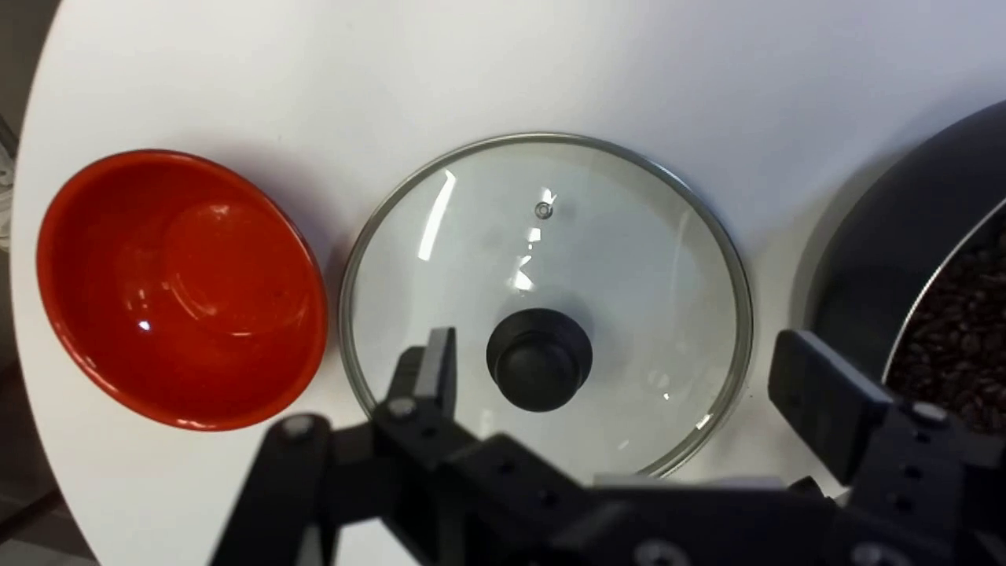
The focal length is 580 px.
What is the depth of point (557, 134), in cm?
31.6
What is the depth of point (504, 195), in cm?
33.3
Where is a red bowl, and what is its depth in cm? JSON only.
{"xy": [179, 280], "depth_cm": 36.3}
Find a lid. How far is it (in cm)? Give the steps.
Location: (543, 244)
Endpoints: (360, 236), (747, 360)
Apparent size = √((747 − 360)² + (360 − 236)²) = 406 px
True size ≈ 24.7 cm
Distance from the camera = focal length × true size / apparent size = 580 × 24.7 / 406 = 35.3 cm
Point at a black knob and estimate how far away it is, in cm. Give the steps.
Location: (539, 354)
Endpoints: (501, 321), (574, 393)
Apparent size = √((574 − 501)² + (393 − 321)²) = 103 px
True size ≈ 5.6 cm
Distance from the camera = focal length × true size / apparent size = 580 × 5.6 / 103 = 31.5 cm
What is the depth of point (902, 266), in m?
0.24
